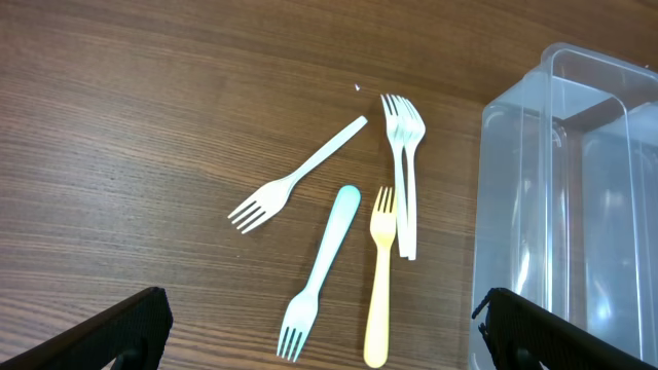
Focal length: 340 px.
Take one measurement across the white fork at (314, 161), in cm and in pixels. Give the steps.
Real size ≈ 16.2 cm
Edge pixels: (237, 226), (365, 119)
Size in pixels = √((365 - 237)² + (226 - 119)²) = 167 px
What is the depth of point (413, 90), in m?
0.361
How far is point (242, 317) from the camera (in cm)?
27.8
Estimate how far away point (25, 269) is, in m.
0.251
